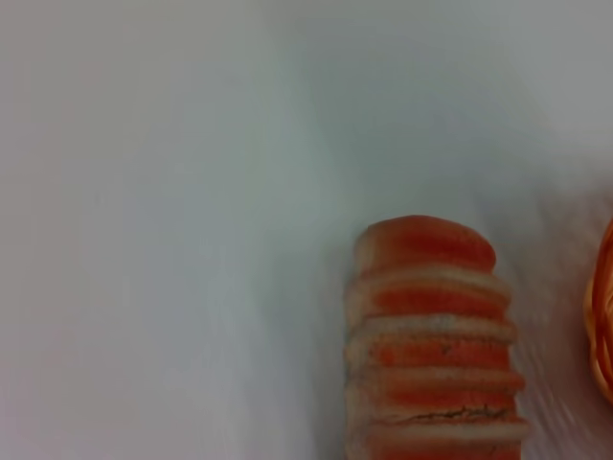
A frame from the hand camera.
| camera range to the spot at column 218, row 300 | 22 centimetres. |
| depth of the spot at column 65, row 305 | 20 centimetres. |
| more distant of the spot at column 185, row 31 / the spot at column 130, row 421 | The spot at column 185, row 31. |
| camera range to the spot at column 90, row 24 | 24 centimetres. |
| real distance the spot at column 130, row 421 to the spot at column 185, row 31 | 16 centimetres. |
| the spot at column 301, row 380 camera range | 22 centimetres. |
